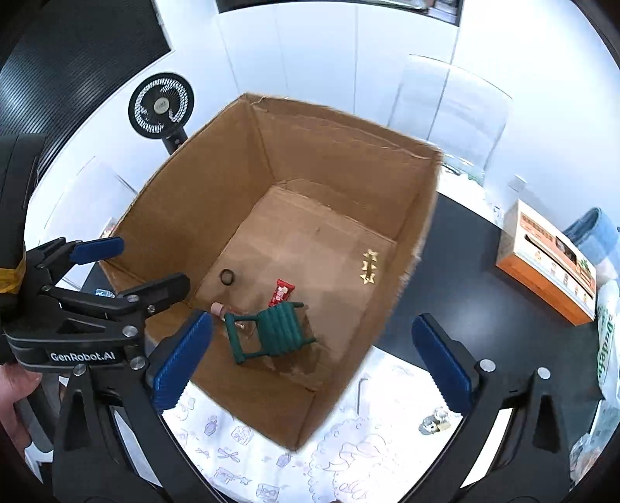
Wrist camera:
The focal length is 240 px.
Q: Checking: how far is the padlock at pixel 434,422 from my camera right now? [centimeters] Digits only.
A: 26.6
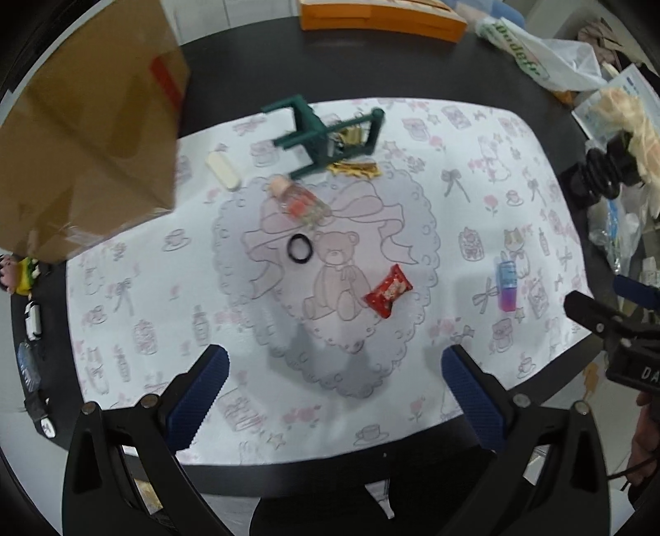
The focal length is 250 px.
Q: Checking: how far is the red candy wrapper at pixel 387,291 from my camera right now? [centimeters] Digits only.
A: 22.4
